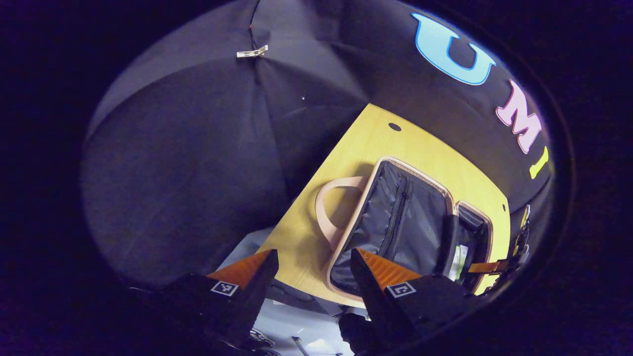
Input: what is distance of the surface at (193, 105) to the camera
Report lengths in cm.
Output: 24.6
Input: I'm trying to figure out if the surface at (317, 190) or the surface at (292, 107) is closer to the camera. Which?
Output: surface at (317, 190)
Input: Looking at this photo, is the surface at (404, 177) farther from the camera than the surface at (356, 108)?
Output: Nope
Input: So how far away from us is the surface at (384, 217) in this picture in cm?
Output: 25.6
